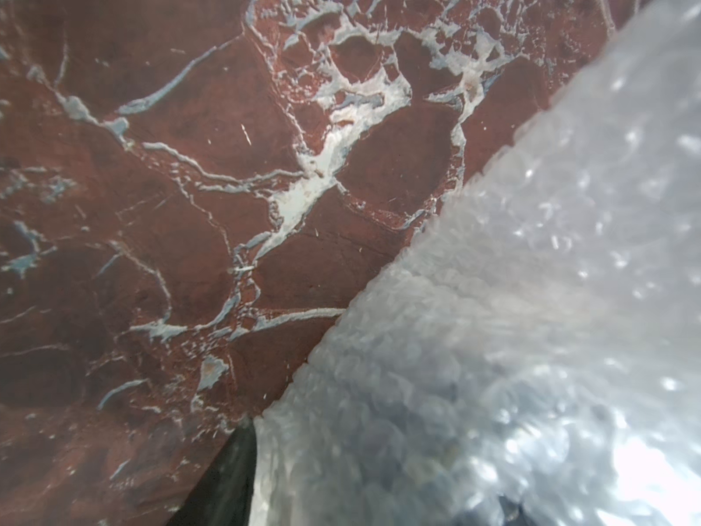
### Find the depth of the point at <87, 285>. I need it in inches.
Roughly 4.0 in from the viewpoint.

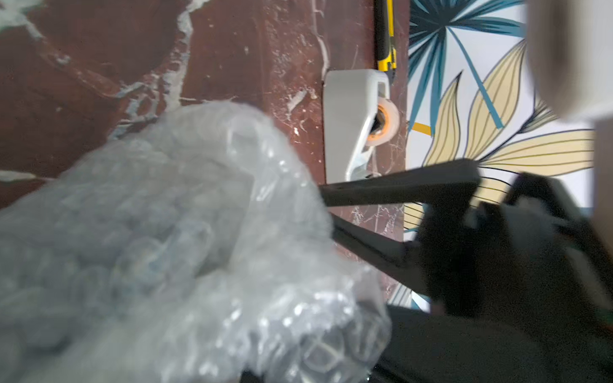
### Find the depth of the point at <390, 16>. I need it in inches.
Roughly 15.1 in from the viewpoint.

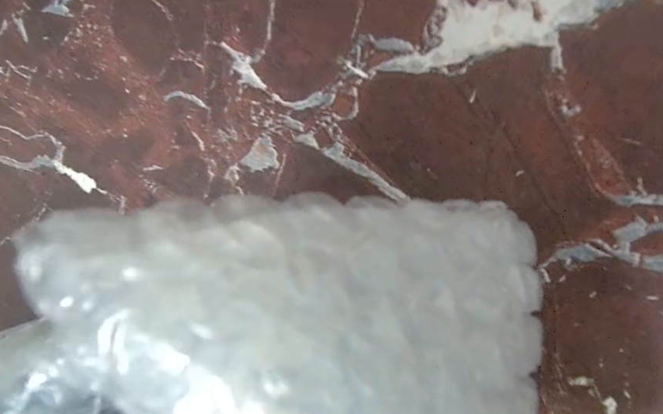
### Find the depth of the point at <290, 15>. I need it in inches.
Roughly 6.4 in from the viewpoint.

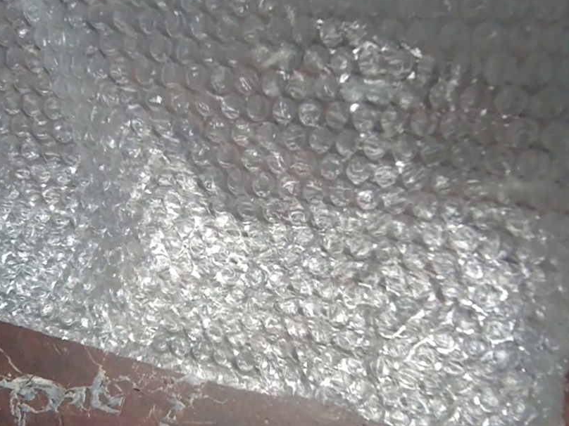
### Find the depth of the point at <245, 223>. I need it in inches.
Roughly 8.0 in from the viewpoint.

